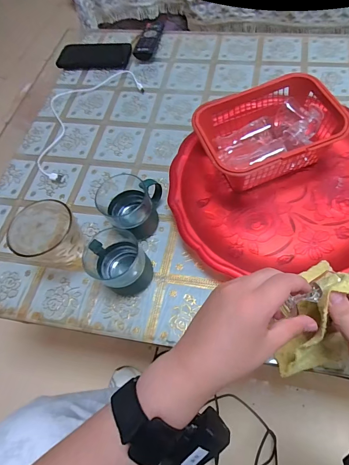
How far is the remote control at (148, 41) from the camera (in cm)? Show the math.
Opposite edges: (158, 21), (141, 61)
True size across the view ≈ 10.3 cm
Size in pixels = sqrt((158 - 141)^2 + (61 - 21)^2) = 43 px
Focal length ≈ 300 px
Distance from the camera = focal length * true size / size in pixels = 300 * 10.3 / 43 = 71.9 cm
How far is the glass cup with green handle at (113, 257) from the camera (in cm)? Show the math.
Opposite edges: (89, 241), (151, 282)
True size across the view ≈ 10.5 cm
Size in pixels = sqrt((151 - 89)^2 + (282 - 241)^2) = 74 px
Distance from the camera = focal length * true size / size in pixels = 300 * 10.5 / 74 = 42.6 cm
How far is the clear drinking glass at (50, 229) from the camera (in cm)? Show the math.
Opposite edges: (5, 237), (84, 237)
True size across the view ≈ 11.4 cm
Size in pixels = 84 - 5 = 79 px
Distance from the camera = focal length * true size / size in pixels = 300 * 11.4 / 79 = 43.3 cm
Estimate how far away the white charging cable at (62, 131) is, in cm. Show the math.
Opposite edges: (130, 70), (38, 170)
True size across the view ≈ 27.7 cm
Size in pixels = sqrt((130 - 38)^2 + (170 - 70)^2) = 136 px
Distance from the camera = focal length * true size / size in pixels = 300 * 27.7 / 136 = 61.1 cm
